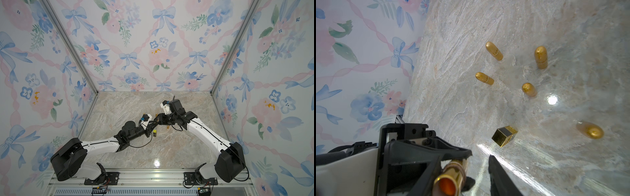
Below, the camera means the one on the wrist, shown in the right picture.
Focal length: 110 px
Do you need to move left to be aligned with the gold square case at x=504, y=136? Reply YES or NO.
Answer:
NO
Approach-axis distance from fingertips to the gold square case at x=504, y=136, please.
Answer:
about 8.7 cm
